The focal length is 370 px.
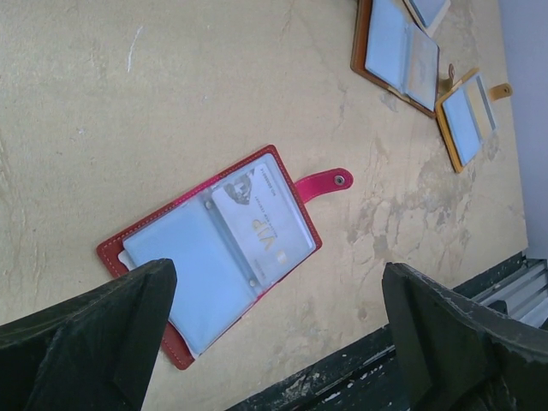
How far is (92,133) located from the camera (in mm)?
243

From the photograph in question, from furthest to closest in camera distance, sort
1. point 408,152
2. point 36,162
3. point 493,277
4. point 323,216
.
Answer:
1. point 493,277
2. point 408,152
3. point 323,216
4. point 36,162

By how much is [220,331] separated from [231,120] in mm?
164

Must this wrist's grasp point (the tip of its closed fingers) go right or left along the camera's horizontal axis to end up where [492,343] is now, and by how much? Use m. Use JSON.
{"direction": "right", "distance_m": 0.040}

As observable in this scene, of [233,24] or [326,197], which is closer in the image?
[233,24]

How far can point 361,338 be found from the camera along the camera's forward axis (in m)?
0.376

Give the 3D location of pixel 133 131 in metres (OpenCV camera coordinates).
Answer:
(-0.095, -0.050, 0.257)

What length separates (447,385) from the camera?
0.280 feet

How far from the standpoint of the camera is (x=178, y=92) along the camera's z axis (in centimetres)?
27.7

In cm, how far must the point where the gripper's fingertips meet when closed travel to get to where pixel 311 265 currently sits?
19.7

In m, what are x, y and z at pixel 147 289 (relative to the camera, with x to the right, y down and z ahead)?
(-0.041, 0.028, 0.124)

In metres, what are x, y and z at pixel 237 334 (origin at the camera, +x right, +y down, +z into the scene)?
(-0.028, 0.102, 0.293)

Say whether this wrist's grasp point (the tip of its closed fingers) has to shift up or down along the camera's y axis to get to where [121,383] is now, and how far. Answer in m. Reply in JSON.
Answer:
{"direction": "down", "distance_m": 0.025}

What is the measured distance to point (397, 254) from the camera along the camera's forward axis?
415 millimetres

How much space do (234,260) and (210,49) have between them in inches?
6.57

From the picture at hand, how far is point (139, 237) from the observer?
24.4 centimetres

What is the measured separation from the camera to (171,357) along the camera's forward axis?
0.256m

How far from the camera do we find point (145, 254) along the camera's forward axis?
0.246 meters

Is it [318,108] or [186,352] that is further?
[318,108]

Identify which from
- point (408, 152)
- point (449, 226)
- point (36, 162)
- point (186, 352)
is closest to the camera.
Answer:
point (36, 162)

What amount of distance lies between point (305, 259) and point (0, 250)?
0.214 metres

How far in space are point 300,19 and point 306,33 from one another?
0.014 meters

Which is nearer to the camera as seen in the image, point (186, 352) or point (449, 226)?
point (186, 352)

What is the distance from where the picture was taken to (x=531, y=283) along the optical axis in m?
0.616

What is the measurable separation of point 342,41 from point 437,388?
36.5 centimetres

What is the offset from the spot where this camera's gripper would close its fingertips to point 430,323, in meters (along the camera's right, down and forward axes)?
(0.040, 0.006, -0.052)

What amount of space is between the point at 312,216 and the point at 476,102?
0.357m
